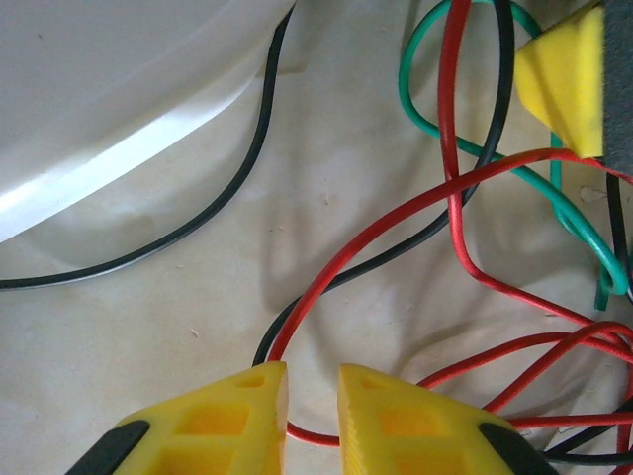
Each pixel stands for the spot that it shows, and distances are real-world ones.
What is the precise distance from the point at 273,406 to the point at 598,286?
0.403 feet

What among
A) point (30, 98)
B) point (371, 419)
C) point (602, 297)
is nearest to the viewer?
point (371, 419)

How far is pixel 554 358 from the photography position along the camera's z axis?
12.3 cm

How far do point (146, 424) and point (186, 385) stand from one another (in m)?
0.06

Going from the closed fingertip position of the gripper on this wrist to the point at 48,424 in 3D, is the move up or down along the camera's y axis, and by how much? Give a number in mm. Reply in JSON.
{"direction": "down", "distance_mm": 21}

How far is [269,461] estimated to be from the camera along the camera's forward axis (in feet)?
0.21

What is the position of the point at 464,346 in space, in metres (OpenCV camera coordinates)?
(0.052, 0.035, 0.129)

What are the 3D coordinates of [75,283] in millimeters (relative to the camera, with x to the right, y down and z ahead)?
(-70, 13, 115)

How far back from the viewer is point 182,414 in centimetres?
6.7

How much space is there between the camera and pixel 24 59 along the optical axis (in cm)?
10.8

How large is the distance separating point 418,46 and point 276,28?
0.04 metres

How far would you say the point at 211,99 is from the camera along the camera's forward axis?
0.11 m

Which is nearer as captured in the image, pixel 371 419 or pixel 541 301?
pixel 371 419

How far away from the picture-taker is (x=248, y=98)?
0.382 ft

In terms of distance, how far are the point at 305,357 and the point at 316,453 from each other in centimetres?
3.3

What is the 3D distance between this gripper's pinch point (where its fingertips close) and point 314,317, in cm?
3.1

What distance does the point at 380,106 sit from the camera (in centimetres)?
12.1

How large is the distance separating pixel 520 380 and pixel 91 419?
13.7 centimetres

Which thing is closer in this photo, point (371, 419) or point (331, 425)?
point (371, 419)

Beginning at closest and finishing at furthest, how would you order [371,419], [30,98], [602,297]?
[371,419]
[30,98]
[602,297]

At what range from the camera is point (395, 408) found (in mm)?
71

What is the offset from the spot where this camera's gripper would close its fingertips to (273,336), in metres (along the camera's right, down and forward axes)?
(-0.012, -0.005, 0.026)

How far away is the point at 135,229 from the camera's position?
11.5 centimetres

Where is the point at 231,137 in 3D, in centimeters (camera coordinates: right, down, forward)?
(-2.3, -3.1, 11.7)

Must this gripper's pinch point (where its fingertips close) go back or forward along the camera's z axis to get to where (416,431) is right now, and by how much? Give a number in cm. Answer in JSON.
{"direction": "back", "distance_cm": 2.0}
